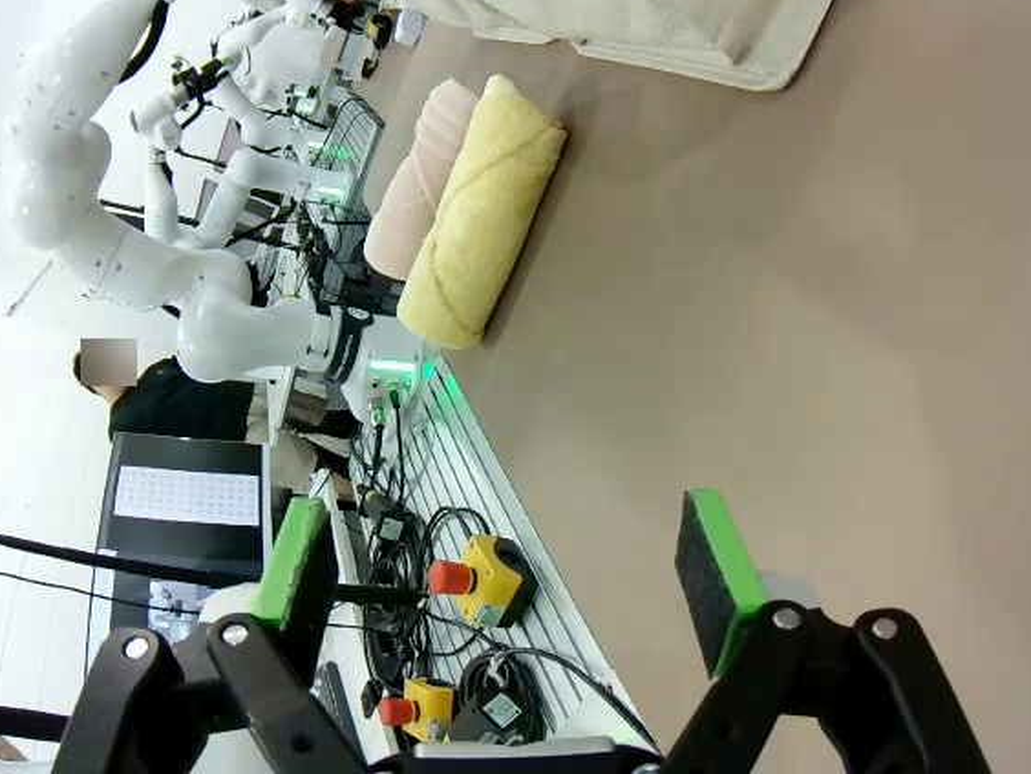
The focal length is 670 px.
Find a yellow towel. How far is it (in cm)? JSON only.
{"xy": [507, 160], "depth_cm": 50.3}
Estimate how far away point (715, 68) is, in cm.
35.7
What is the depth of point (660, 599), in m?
0.330
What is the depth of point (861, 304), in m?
0.264
